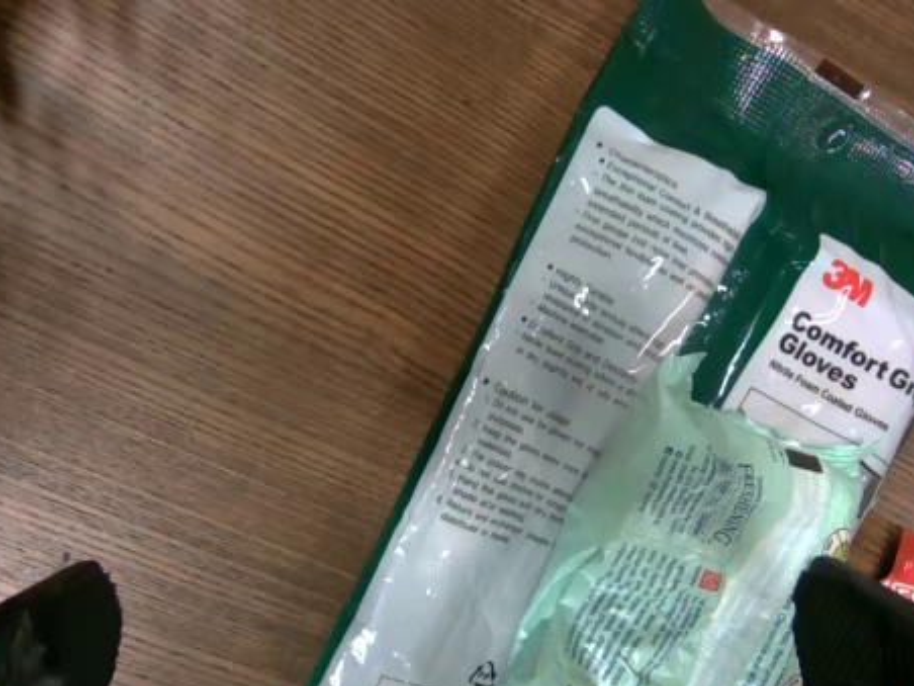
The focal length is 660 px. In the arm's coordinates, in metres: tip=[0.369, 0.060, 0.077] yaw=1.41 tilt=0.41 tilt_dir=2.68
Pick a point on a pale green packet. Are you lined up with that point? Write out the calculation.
Pale green packet: pixel (708, 504)
Going straight down, the gripper lands at: (418, 467)
Error right in the image ≈ 0.064 m
Error up in the image ≈ -0.001 m
Image right, in the arm's axes = (cos(yaw), sin(yaw)) = (cos(1.41), sin(1.41)) = (0.160, 0.987)
Image up, in the arm's axes = (-sin(yaw), cos(yaw)) = (-0.987, 0.160)
Move = error right × image right + error up × image up = 0.064 × (0.160, 0.987) + (-0.001) × (-0.987, 0.160) = (0.011, 0.063) m
Goal = tip + move = (0.369, 0.060) + (0.011, 0.063) = (0.380, 0.123) m
Distance to move = √(0.011² + 0.063²) = 0.064 m
Lined up (within 0.02 m)? 0.064 ≥ 0.02, so no
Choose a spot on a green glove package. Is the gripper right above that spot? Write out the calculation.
Green glove package: pixel (767, 231)
Going straight down, the gripper lands at: (418, 467)
Error right in the image ≈ 0.095 m
Error up in the image ≈ 0.066 m
Image right, in the arm's axes = (cos(yaw), sin(yaw)) = (cos(1.41), sin(1.41)) = (0.160, 0.987)
Image up, in the arm's axes = (-sin(yaw), cos(yaw)) = (-0.987, 0.160)
Move = error right × image right + error up × image up = 0.095 × (0.160, 0.987) + 0.066 × (-0.987, 0.160) = (-0.050, 0.104) m
Goal = tip + move = (0.369, 0.060) + (-0.050, 0.104) = (0.319, 0.164) m
Distance to move = √((-0.050)² + 0.104²) = 0.115 m
Lined up (within 0.02 m)? 0.115 ≥ 0.02, so no
